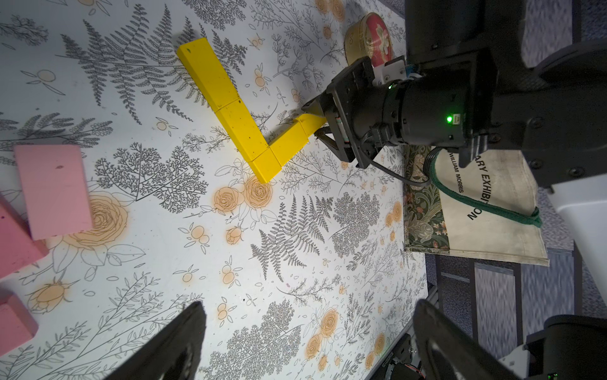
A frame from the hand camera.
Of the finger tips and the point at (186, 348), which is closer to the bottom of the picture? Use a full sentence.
The point at (186, 348) is nearer the bottom of the picture than the finger tips.
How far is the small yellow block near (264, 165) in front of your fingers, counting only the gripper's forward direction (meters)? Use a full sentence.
The forward offset of the small yellow block near (264, 165) from the gripper's fingertips along the tool axis is 0.178 m.
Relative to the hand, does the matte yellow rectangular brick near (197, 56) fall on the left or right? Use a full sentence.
Relative to my fingers, the matte yellow rectangular brick near (197, 56) is on my left.
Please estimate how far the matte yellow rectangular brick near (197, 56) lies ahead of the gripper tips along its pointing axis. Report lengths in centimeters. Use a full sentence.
The forward distance from the fingertips along the gripper's axis to the matte yellow rectangular brick near (197, 56) is 17.8 cm.
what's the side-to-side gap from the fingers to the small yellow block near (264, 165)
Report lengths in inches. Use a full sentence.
The arm's lateral step to align the jaws with the small yellow block near (264, 165) is 2.0 in left.
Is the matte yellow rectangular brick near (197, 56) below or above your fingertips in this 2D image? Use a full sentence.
In the 2D image, the matte yellow rectangular brick near (197, 56) is above the fingertips.
